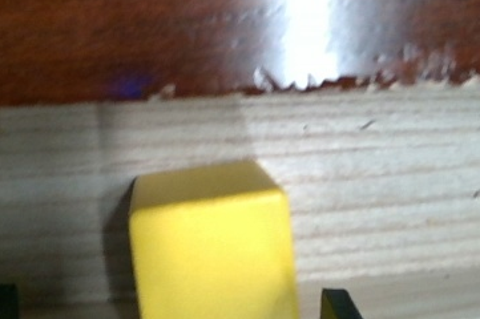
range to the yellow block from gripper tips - 0.9 in.
